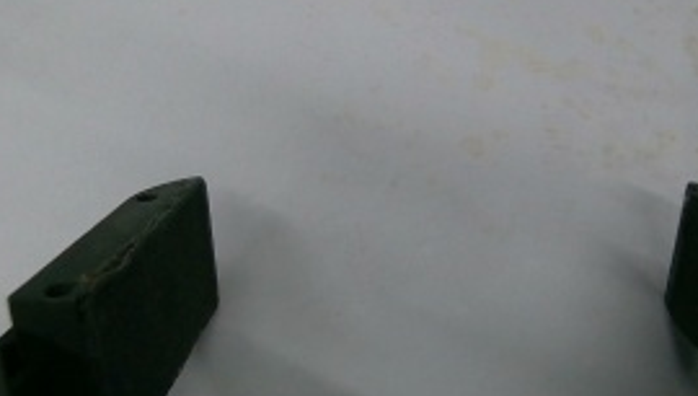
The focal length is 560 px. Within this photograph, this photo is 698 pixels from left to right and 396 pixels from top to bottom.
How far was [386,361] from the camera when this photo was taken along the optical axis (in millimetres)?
96

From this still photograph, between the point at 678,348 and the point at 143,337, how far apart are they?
0.086 meters

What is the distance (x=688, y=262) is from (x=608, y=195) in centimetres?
2.9

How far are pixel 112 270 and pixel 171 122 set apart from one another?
59 mm

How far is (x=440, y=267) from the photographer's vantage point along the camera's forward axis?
0.103 metres

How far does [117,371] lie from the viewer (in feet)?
0.217

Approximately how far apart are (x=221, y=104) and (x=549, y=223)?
0.072 meters

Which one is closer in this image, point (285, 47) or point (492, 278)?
point (492, 278)

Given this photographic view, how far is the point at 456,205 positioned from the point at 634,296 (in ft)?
0.119

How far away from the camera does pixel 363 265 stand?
10.4 centimetres

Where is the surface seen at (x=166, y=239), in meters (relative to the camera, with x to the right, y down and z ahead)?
(-0.024, 0.006, 0.078)

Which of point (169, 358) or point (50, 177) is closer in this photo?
point (169, 358)

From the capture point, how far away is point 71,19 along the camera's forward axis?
13.4cm

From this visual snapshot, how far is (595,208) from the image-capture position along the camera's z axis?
106mm

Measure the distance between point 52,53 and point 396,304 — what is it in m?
0.095

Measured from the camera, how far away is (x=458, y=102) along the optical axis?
0.119 metres

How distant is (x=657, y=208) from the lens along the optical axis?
0.105 m

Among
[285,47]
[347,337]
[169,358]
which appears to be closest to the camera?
[169,358]

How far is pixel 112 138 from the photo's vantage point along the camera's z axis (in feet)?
0.392

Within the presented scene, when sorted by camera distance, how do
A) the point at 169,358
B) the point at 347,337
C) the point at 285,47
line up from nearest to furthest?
the point at 169,358 < the point at 347,337 < the point at 285,47

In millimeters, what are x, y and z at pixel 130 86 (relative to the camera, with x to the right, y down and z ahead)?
(-47, -24, 125)

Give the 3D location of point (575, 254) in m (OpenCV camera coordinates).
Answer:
(0.042, 0.011, 0.102)
